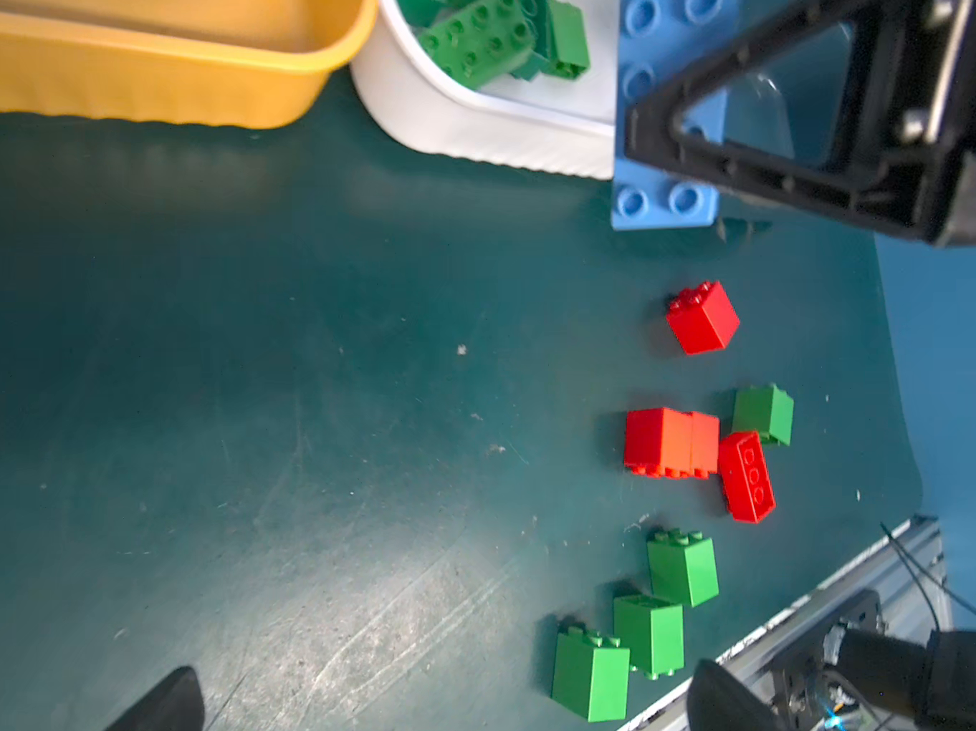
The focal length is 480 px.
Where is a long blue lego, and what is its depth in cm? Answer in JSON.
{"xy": [678, 17], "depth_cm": 13.4}
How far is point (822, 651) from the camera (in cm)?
45.4
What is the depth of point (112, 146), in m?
0.210
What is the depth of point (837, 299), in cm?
53.4
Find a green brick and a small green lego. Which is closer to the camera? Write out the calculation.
Green brick: at (592, 659), depth: about 28.6 cm
Small green lego: at (683, 575), depth: about 33.7 cm
Compare the depths: 28.6 < 33.7
Closer to the camera: green brick
